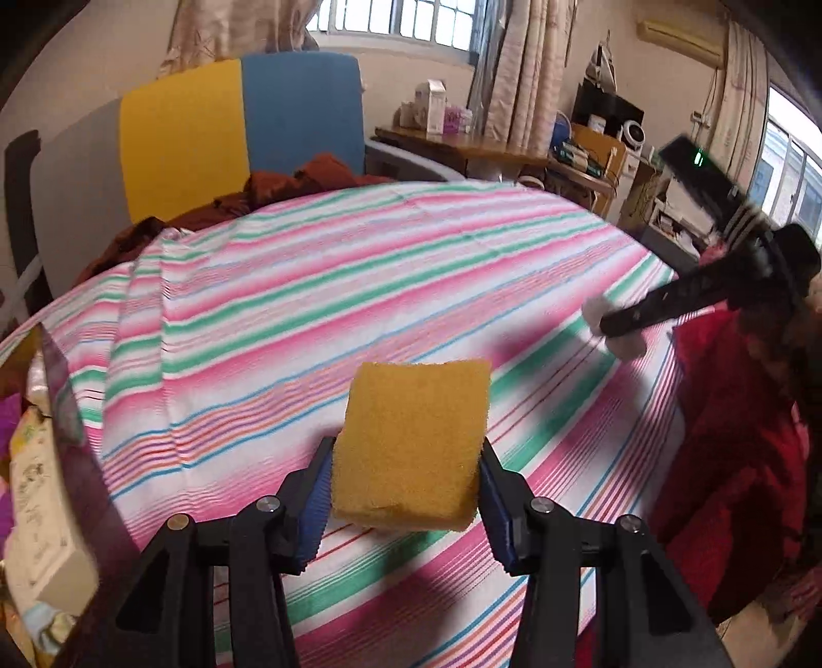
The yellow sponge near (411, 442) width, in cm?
Probably around 5.4 centimeters.
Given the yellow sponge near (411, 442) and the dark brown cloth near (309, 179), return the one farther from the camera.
The dark brown cloth sits farther back.
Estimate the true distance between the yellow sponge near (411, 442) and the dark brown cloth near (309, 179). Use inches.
My estimate is 19.0 inches.
